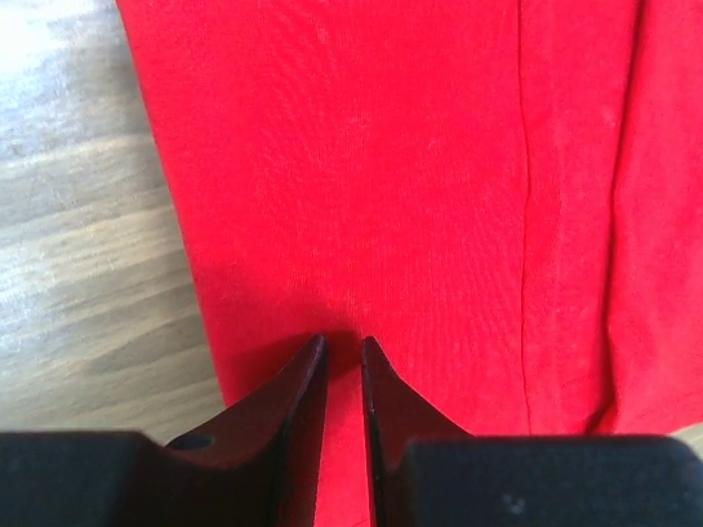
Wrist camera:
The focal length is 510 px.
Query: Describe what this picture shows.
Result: A red cloth with long folds lies on a wood-grain surface, with the dark fingers of a gripper over it at the bottom.
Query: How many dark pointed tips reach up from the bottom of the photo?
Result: There are two dark pointed tips.
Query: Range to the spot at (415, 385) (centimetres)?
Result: 16.7
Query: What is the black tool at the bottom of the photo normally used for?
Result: Gripping and holding objects
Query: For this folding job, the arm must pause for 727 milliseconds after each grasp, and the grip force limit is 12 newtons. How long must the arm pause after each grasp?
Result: 727 milliseconds
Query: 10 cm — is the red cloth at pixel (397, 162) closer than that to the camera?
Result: No
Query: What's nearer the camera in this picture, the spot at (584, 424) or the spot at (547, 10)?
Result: spot at (547, 10)
